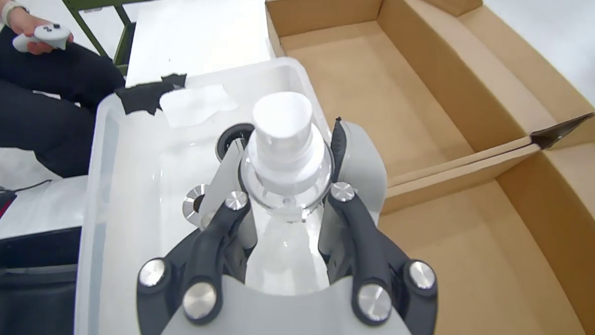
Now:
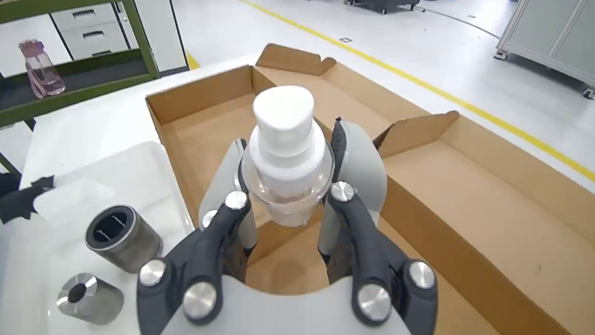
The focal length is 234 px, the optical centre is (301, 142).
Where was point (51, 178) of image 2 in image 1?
[184, 77]
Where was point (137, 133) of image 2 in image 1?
[245, 41]
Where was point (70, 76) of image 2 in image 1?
out of view
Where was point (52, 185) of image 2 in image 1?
[183, 85]
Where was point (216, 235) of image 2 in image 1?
on the gripper
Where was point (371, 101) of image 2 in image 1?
[518, 67]
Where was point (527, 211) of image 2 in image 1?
out of view
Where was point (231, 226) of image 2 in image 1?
on the gripper
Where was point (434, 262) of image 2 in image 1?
[564, 281]
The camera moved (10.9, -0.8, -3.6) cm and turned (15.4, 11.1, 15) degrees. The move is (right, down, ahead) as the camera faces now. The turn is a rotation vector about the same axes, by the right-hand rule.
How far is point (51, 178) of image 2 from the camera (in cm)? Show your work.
Match in image 1: (184, 77)
Lens distortion: too large to triangulate
Depth ~ 23.0 cm
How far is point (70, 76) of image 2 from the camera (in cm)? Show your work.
Match in image 1: out of view, so can't triangulate
Depth ~ 95.6 cm
